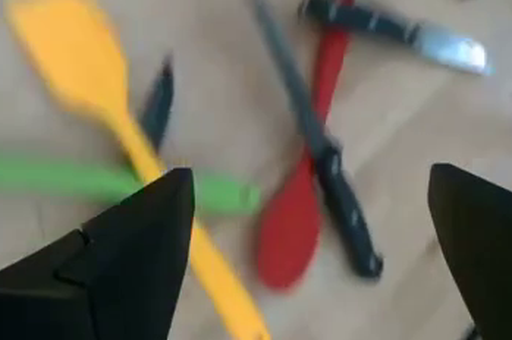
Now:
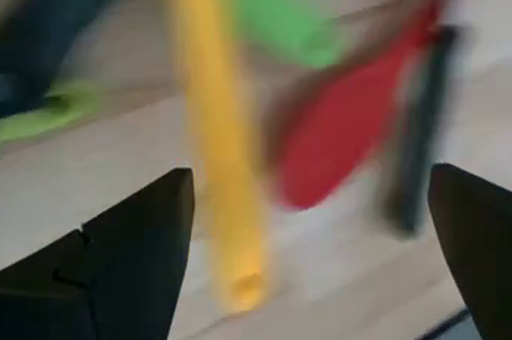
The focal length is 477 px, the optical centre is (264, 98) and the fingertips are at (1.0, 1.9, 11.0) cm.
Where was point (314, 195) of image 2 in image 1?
[293, 275]
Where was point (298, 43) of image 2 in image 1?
[237, 201]
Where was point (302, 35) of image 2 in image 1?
[237, 197]
